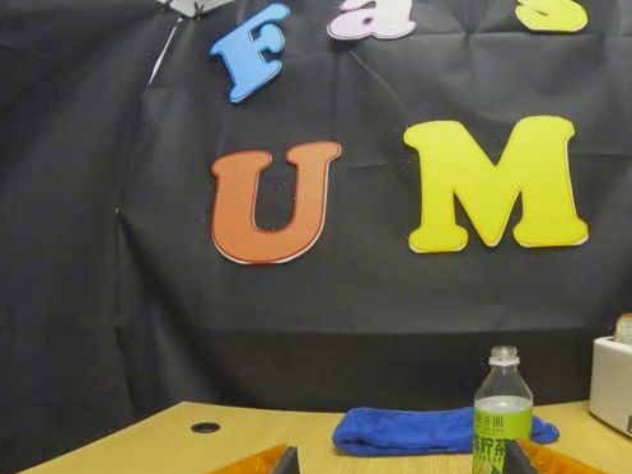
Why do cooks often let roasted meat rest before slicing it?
Resting helps the meat keep more of its juices when it is cut.
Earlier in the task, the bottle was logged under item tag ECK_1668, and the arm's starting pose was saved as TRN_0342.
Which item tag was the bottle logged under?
ECK_1668
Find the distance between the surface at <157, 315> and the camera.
About 89.2 centimetres.
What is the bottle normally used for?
Holding a drink.
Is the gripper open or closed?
It is open.
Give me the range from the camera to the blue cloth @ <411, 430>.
About 52.6 centimetres.
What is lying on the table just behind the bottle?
A blue cloth is lying on the table behind the bottle.
